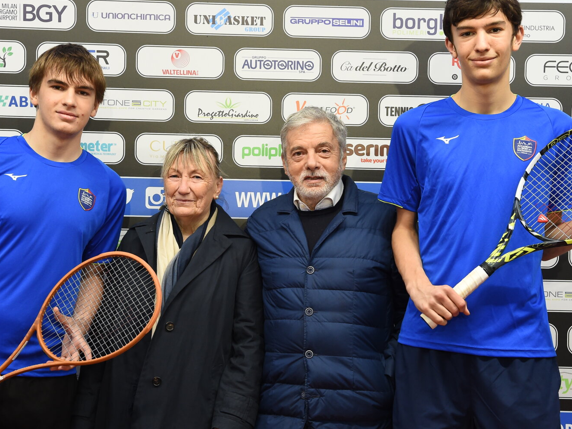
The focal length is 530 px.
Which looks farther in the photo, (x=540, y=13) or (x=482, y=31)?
(x=540, y=13)

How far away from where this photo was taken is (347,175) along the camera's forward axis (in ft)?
9.04

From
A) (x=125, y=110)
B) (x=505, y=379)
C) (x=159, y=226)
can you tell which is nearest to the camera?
(x=505, y=379)

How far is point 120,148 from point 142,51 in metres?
0.60

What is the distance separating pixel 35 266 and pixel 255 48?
5.85ft

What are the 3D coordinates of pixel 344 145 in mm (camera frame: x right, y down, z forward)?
(297, -349, 2668)

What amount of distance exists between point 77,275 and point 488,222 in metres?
1.84

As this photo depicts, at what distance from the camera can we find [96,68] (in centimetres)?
259

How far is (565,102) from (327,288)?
202 centimetres

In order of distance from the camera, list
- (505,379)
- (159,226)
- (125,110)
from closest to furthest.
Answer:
(505,379), (159,226), (125,110)

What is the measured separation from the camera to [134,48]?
318 cm

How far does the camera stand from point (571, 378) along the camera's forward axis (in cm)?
320

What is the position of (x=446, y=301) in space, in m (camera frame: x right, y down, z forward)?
(0.63, 0.34, 2.05)

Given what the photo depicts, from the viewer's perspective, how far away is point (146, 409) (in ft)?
7.25

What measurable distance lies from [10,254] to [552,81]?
3152mm

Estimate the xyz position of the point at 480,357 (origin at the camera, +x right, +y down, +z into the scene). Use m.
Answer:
(0.79, 0.58, 2.14)

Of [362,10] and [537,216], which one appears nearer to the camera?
[537,216]

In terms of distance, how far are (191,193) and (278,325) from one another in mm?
736

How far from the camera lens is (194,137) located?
2783 mm

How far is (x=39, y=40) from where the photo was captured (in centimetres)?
317

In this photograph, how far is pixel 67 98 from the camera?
247 centimetres

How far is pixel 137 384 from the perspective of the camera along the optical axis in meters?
2.29

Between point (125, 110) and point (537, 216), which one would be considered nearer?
point (537, 216)
